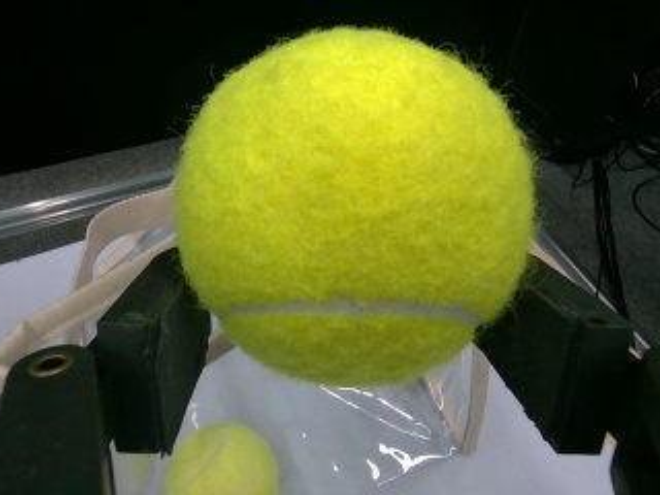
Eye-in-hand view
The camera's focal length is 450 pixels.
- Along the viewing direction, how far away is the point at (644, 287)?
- That's 1.24 metres.
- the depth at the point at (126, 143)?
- Depth: 1.16 metres.
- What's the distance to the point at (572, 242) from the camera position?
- The depth is 1.32 metres.
